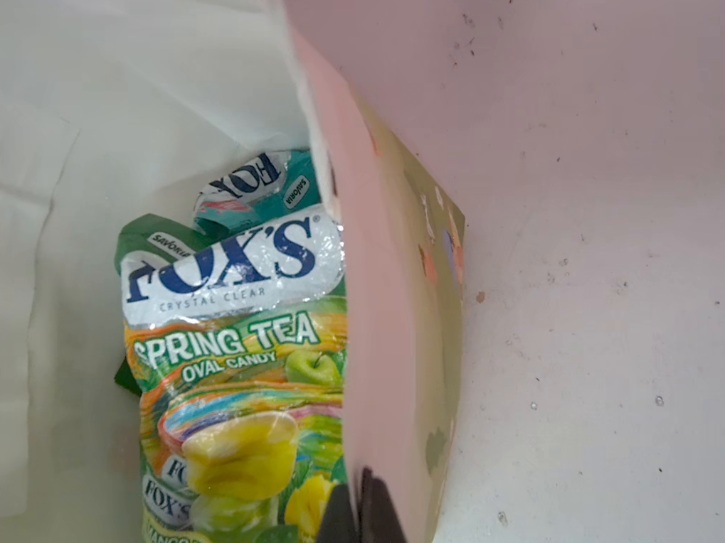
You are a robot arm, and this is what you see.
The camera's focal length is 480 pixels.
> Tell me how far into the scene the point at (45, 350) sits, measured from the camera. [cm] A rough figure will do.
around 21 cm
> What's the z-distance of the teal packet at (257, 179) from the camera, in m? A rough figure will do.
around 0.27 m
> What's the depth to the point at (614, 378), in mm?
around 329 mm
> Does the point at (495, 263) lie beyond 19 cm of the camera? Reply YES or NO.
YES
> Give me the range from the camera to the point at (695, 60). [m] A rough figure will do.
around 0.36 m
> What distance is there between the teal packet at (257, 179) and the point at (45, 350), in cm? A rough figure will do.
around 13 cm
